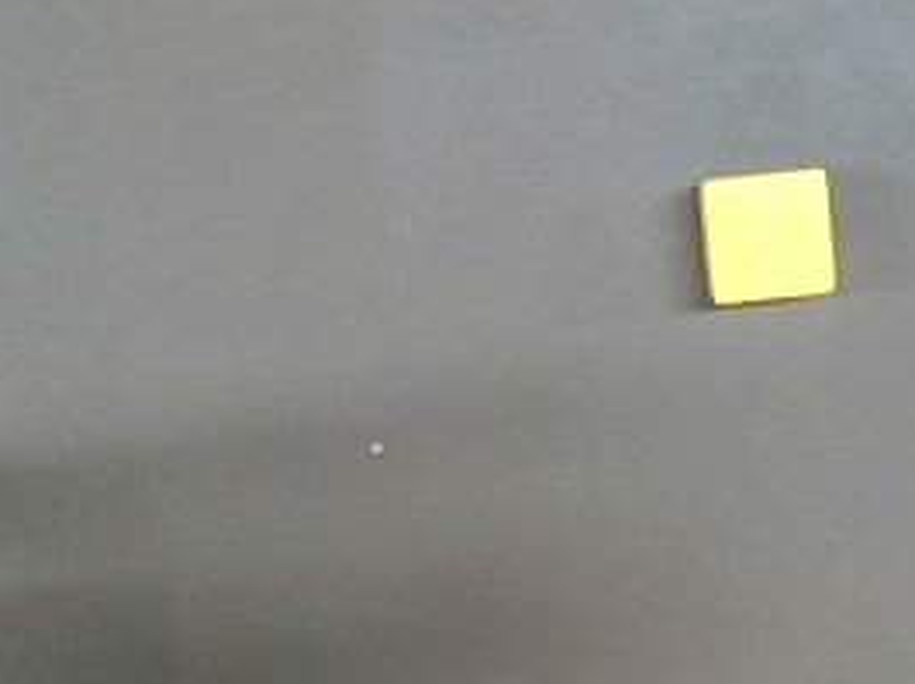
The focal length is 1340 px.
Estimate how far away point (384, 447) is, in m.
0.594
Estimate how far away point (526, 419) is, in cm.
59.0
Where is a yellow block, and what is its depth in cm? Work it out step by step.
Pixel: (768, 219)
Edge pixels: (761, 173), (774, 297)
Apparent size = √((774 − 761)² + (297 − 173)²) = 125 px
Actual size ≈ 4.9 cm
Depth = focal length × actual size ÷ apparent size = 1340 × 4.9 ÷ 125 = 52.5 cm
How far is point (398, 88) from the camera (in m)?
0.568
